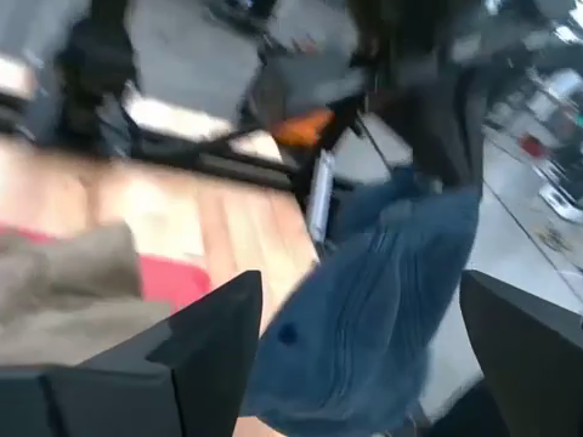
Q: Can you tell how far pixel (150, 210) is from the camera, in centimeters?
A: Roughly 56.3cm from the viewpoint.
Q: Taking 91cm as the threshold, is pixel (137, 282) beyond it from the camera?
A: No.
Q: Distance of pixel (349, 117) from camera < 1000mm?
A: Yes.
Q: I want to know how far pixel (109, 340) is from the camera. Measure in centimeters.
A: 30.8cm or so.
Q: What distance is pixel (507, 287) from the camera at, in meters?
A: Estimated at 0.086m.
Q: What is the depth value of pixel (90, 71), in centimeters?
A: 49.8cm.
